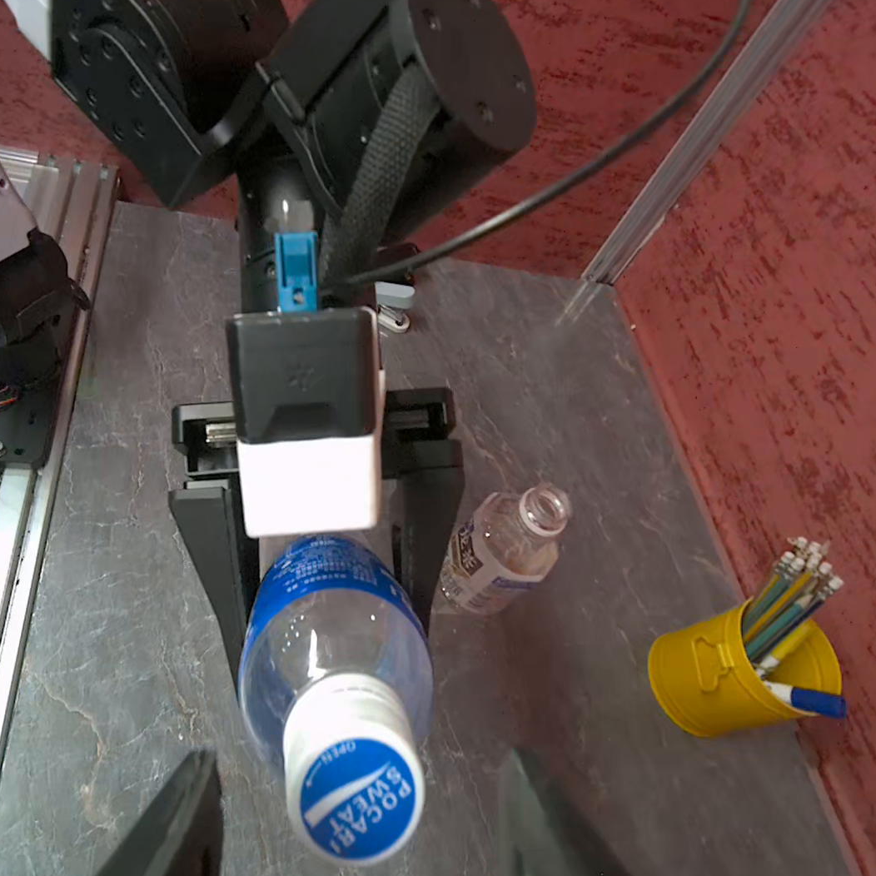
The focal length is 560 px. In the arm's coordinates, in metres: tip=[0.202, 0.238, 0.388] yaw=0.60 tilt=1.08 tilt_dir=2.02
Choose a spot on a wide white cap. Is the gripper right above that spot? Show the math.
Wide white cap: at (355, 774)
Where the gripper would land: (330, 796)
Gap right in the image ≈ 0.005 m
Gap up in the image ≈ 0.004 m
Image right, in the arm's axes = (cos(yaw), sin(yaw)) = (cos(0.60), sin(0.60)) = (0.825, 0.565)
Image up, in the arm's axes = (-sin(yaw), cos(yaw)) = (-0.565, 0.825)
Move = gap right × image right + gap up × image up = 0.005 × (0.825, 0.565) + 0.004 × (-0.565, 0.825) = (0.002, 0.006) m
Goal = tip + move = (0.202, 0.238) + (0.002, 0.006) = (0.204, 0.244) m
Length of the move = √(0.002² + 0.006²) = 0.006 m
Lined up (within 0.02 m)? 0.006 < 0.02, so yes
